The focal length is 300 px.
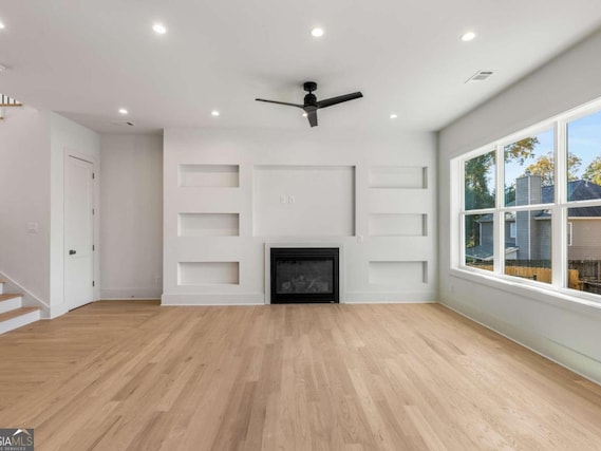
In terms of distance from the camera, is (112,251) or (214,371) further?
(112,251)

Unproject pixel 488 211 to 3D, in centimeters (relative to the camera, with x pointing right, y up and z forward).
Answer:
(250, 18, 398)

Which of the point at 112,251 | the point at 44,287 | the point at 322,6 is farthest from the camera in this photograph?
the point at 112,251

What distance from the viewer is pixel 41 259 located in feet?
13.7

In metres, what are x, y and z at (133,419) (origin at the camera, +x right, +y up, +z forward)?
(-1.08, -1.26, 1.97)

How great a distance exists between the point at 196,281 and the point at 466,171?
4.60m

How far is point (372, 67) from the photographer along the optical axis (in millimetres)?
2993

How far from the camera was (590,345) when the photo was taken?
244 centimetres

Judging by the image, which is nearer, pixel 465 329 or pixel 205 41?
pixel 205 41

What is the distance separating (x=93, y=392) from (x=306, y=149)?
160 inches

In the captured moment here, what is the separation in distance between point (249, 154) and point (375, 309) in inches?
125

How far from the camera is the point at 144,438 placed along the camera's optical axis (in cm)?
179

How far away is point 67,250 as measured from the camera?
4498mm

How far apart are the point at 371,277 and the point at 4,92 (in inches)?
216

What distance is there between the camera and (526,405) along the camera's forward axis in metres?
2.09

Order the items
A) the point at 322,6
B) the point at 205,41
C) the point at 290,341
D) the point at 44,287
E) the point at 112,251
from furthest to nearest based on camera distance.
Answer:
the point at 112,251
the point at 44,287
the point at 290,341
the point at 205,41
the point at 322,6

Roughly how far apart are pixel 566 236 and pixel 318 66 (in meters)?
2.89

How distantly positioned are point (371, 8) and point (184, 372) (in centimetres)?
326

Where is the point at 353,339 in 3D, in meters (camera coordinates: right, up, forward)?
(0.59, -1.27, 3.37)

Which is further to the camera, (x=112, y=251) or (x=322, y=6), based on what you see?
(x=112, y=251)

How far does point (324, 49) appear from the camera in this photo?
2684 millimetres

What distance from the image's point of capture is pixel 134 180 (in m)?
5.29

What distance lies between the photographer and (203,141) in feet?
16.2
